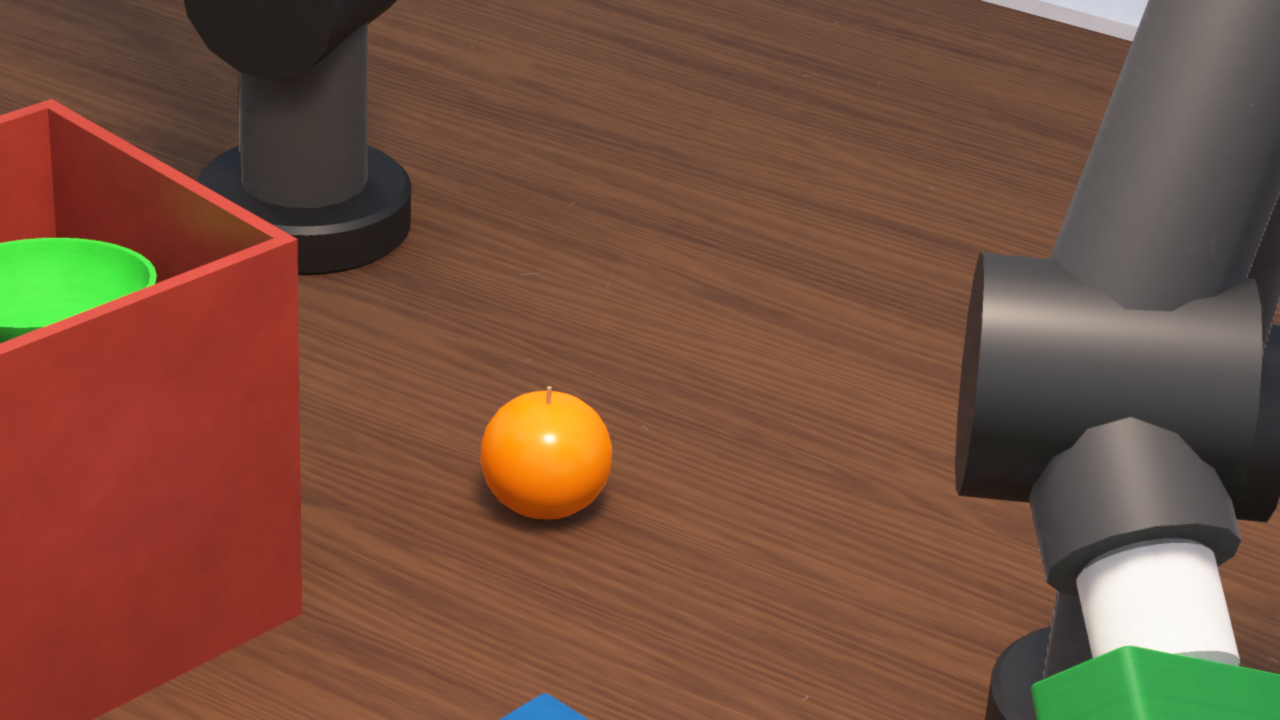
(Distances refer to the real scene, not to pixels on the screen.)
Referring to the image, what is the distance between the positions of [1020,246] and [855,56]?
310 mm

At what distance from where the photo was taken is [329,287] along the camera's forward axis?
1.664 metres

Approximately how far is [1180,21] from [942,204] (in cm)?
86.1

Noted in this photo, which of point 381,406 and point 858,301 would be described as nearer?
point 381,406

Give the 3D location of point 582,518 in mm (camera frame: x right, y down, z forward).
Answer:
(-32, 87, 1458)

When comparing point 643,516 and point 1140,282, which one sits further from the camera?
point 643,516

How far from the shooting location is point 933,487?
59.21 inches

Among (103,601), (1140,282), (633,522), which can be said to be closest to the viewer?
(1140,282)

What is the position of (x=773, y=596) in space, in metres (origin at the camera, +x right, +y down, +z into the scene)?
(0.071, 0.126, 1.404)

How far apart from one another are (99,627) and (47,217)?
0.246 metres

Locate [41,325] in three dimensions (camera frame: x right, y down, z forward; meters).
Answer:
(-0.278, -0.016, 1.228)

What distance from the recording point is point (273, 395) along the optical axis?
128.7cm

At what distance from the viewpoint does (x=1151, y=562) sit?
3.023ft

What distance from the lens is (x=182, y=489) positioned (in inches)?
49.88

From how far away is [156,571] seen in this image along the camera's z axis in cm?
127.6

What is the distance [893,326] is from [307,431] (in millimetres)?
383

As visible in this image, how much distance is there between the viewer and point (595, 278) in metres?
1.693

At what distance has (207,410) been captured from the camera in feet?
4.127

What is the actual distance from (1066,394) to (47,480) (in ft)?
1.640

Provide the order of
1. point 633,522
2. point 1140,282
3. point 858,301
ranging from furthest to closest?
point 858,301 > point 633,522 > point 1140,282

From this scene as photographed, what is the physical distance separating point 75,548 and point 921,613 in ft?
1.467

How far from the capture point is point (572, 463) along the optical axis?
1.417 m
